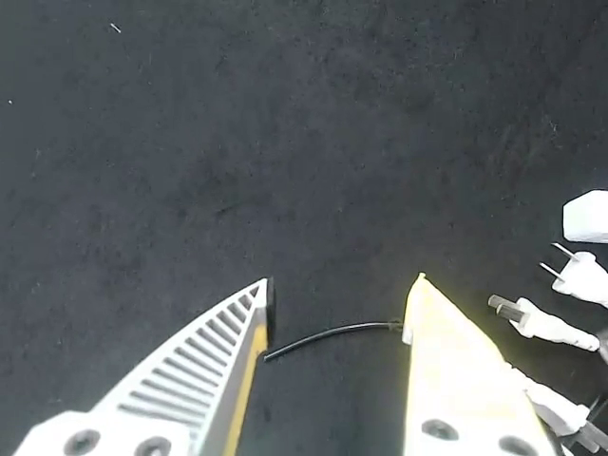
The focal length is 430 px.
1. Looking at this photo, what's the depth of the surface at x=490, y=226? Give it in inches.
Approx. 9.3 in.
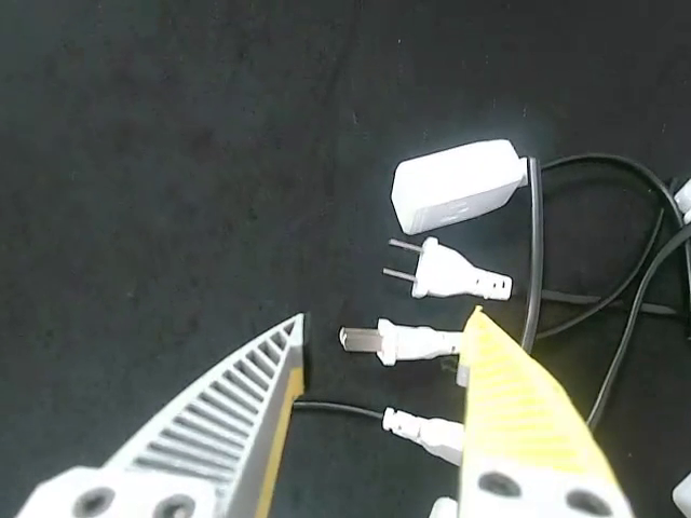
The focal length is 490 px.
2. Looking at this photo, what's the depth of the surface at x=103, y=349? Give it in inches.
Approx. 7.9 in.
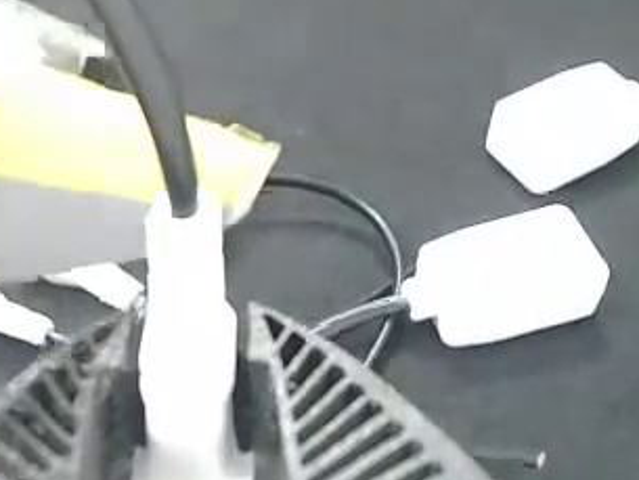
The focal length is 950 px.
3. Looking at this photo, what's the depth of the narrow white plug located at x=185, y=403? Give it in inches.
Approx. 4.7 in.
